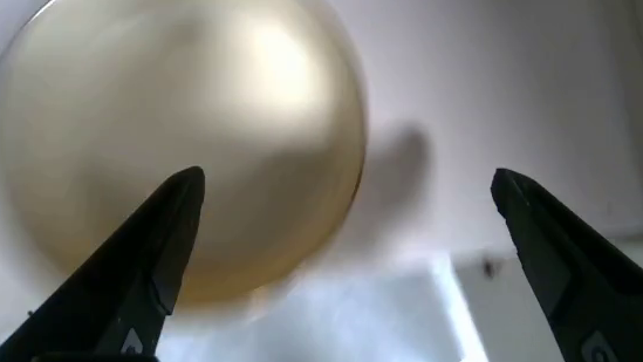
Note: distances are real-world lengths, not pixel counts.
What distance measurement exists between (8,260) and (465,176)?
0.236 metres

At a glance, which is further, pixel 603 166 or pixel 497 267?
pixel 497 267

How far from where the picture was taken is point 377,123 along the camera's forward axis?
192 mm

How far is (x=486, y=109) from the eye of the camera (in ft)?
0.612

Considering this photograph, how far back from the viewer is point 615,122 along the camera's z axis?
0.186 m

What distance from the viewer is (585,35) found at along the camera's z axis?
186mm

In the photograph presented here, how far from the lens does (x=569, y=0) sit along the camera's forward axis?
0.185 metres

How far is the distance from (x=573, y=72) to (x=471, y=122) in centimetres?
5.4

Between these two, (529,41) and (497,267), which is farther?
(497,267)

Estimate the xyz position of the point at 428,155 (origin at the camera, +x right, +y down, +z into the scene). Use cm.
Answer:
(5.2, -1.3, 19.0)

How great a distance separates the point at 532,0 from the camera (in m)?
0.185

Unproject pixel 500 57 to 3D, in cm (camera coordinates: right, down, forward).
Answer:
(8.6, -5.9, 18.5)

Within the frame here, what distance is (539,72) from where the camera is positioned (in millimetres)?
184

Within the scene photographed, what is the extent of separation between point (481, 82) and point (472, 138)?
0.028 metres

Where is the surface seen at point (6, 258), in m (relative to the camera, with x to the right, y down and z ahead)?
(-0.163, 0.040, 0.197)

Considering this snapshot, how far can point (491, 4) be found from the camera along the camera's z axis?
0.185 m

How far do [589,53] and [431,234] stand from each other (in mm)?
117

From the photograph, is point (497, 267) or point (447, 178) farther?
point (497, 267)

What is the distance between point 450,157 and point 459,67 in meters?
0.044

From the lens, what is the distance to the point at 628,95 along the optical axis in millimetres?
187

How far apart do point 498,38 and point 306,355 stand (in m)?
0.519
